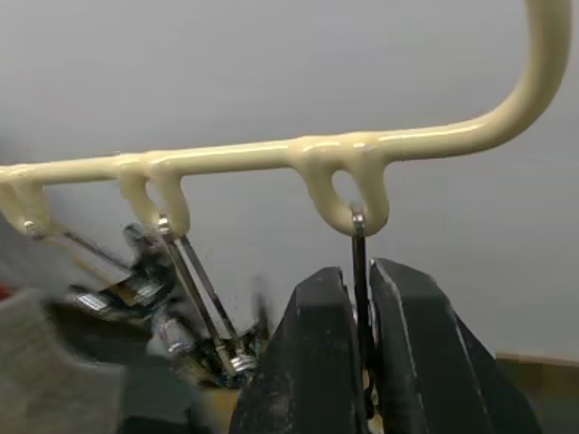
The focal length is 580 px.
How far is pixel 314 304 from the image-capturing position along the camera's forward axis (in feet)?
0.273

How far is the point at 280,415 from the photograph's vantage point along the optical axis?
0.212ft

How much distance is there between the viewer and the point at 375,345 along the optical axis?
8.8 cm

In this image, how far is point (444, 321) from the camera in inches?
3.02

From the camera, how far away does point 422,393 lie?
6.6cm

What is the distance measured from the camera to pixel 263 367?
2.93 inches

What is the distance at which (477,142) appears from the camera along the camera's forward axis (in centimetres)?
9.4

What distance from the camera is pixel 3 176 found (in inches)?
5.24

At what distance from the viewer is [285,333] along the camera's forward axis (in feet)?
0.259
